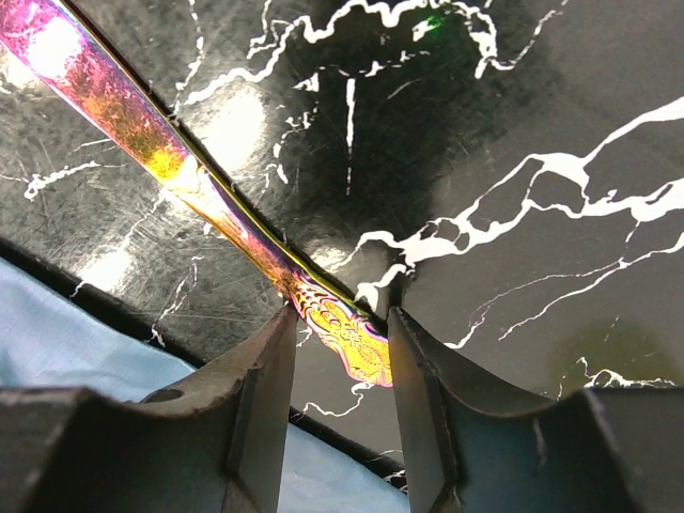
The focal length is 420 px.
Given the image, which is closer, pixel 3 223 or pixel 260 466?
pixel 260 466

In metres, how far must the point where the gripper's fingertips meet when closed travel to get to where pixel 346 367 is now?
0.030

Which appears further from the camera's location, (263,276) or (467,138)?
(263,276)

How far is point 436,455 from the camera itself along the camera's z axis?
0.243 ft

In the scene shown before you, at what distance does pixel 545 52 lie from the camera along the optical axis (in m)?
0.100

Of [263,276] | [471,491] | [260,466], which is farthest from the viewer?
[263,276]

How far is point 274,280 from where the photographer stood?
142 millimetres

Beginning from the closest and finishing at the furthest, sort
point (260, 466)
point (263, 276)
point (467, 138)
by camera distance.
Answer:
1. point (260, 466)
2. point (467, 138)
3. point (263, 276)

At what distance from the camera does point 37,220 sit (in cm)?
13.0

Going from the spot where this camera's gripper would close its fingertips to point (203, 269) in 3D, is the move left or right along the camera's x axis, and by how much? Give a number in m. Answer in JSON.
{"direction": "left", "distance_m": 0.046}

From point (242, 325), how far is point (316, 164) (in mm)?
70

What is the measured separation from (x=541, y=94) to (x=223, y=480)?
0.111 meters

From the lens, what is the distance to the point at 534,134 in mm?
112

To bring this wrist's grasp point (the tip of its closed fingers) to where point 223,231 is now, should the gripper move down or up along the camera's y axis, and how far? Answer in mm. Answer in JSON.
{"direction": "up", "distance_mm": 29}

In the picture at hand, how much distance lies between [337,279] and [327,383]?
0.055 meters

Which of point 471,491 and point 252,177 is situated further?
point 252,177

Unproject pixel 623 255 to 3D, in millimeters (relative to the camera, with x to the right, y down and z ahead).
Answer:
(90, -2, 135)

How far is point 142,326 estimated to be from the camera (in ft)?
0.514

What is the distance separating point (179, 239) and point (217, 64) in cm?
5.6

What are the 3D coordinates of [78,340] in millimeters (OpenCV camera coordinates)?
(-99, 29, 154)

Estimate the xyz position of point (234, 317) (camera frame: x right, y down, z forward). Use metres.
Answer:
(-0.041, 0.021, 0.153)

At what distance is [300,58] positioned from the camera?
10.2 centimetres

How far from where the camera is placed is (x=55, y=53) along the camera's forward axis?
0.331 feet

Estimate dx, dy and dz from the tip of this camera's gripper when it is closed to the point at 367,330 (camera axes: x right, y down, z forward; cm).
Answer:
(0.9, 0.6, 0.4)

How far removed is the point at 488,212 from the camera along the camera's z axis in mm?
126

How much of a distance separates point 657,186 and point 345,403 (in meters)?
0.138

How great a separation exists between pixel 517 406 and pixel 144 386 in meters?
0.158
